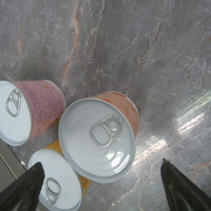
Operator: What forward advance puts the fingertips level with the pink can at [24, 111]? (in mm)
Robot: 61 millimeters
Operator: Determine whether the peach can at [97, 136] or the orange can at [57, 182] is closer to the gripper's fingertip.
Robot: the peach can
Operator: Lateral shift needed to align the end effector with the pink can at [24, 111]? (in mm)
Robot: left by 92 millimeters
